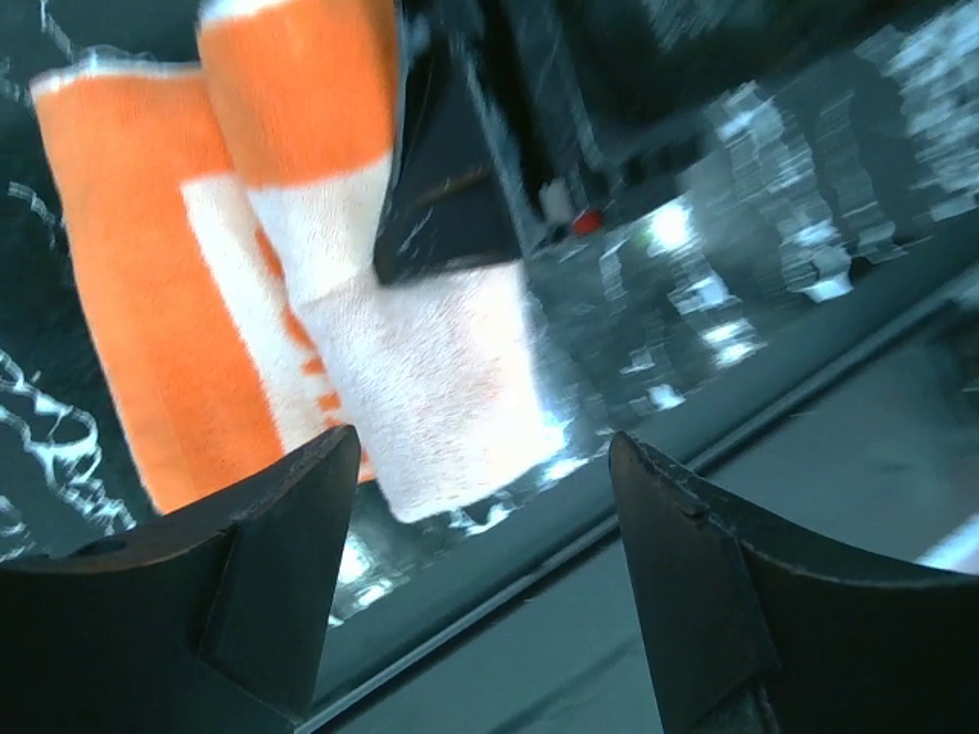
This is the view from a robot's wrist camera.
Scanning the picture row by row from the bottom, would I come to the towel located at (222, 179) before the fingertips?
No.

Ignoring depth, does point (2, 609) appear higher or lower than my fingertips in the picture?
Point (2, 609) is lower in the picture.

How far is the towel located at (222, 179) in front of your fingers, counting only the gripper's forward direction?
Along where the gripper points, the separation between its tips and the towel located at (222, 179) is 11.1 cm.

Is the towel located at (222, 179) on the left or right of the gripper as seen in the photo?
The lateral correction needed for the towel located at (222, 179) is to the left.

